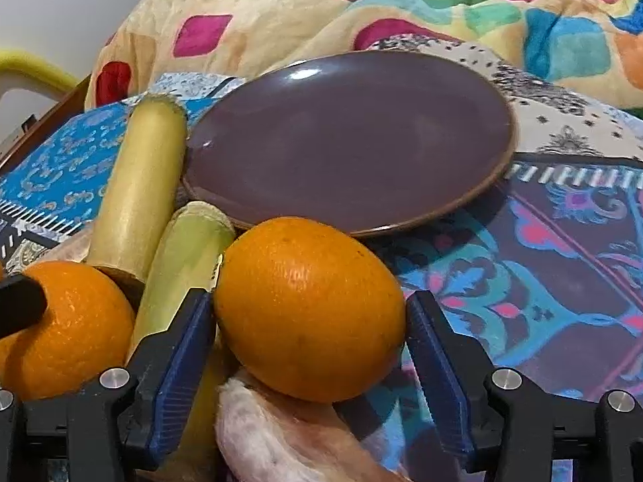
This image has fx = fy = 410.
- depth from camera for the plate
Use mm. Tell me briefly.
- It's about 238 millimetres away.
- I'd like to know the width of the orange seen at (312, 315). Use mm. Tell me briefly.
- Somewhere near 54 millimetres.
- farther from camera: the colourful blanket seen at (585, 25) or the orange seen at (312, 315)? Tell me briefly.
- The more distant is the colourful blanket.
